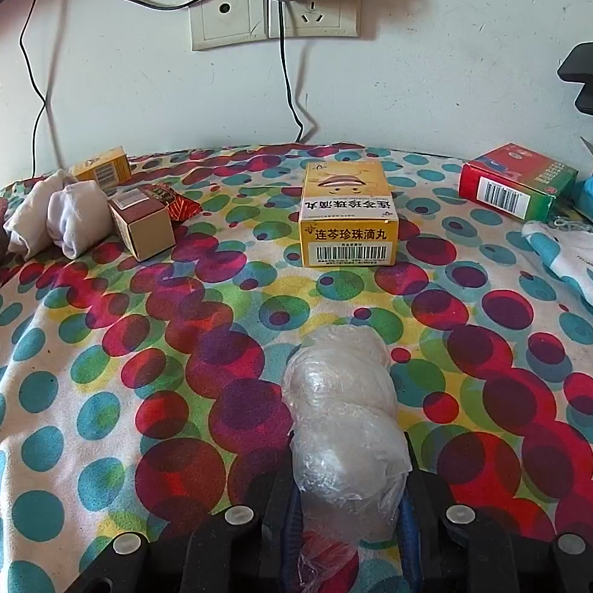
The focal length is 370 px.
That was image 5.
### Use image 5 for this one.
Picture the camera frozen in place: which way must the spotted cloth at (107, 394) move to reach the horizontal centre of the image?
right

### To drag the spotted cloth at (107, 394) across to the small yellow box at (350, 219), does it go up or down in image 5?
up

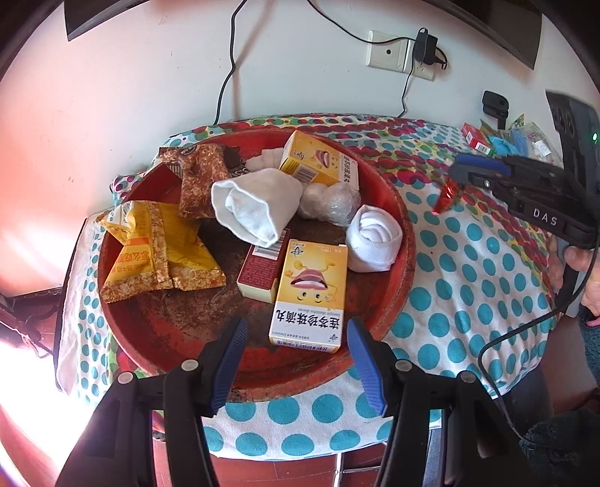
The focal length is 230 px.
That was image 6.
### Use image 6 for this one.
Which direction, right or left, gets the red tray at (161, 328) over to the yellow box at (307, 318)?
right

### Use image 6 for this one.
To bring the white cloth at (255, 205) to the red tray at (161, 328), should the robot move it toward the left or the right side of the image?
left

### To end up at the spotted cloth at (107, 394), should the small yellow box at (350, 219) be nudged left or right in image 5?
left

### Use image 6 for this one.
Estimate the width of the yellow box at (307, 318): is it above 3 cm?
yes

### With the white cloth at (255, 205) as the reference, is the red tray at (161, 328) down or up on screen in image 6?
down

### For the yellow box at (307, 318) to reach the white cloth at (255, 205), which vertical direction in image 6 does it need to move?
up

